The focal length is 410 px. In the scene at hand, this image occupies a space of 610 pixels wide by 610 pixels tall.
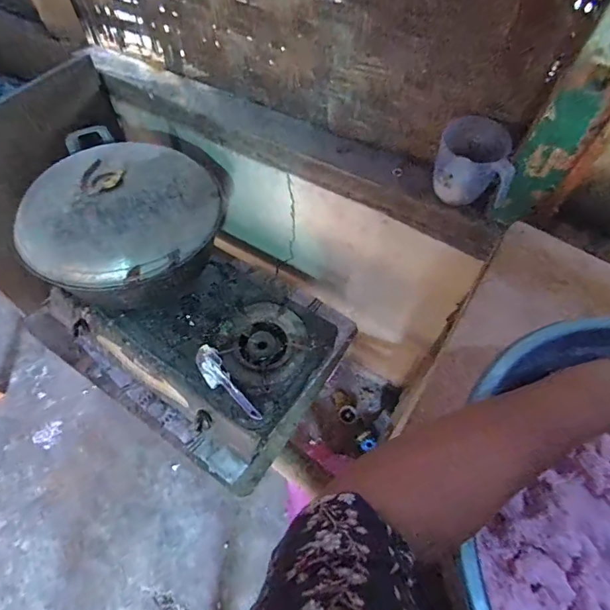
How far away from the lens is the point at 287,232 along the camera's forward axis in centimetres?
119.9

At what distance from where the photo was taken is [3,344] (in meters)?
1.615

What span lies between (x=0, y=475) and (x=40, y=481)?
14.7 centimetres

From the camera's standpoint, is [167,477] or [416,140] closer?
[416,140]

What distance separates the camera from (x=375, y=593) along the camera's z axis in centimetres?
22.6

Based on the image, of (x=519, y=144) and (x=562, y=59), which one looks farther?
(x=519, y=144)

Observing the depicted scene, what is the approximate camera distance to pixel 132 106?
1.157 metres

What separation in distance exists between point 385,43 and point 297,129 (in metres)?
0.284

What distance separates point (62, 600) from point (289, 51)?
1595 millimetres

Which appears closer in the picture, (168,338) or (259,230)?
(168,338)

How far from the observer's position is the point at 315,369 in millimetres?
1028

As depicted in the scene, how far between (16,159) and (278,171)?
730 mm

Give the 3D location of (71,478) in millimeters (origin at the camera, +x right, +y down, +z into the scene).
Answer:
(-773, 573, 1368)

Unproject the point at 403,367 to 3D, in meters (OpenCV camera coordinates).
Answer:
(0.358, 0.223, 1.482)

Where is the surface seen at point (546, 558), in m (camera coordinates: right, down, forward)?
(0.232, 0.242, 0.399)

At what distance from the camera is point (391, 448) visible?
55.6cm

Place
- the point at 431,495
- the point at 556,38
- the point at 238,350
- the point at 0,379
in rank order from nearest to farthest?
the point at 431,495 → the point at 556,38 → the point at 238,350 → the point at 0,379

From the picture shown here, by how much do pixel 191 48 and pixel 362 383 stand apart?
1.206 meters

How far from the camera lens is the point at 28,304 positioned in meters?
1.174

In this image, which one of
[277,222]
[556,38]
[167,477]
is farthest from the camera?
[167,477]

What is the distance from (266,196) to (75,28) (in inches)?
29.75

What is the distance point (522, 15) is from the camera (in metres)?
0.636

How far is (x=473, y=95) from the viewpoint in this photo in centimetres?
76.2
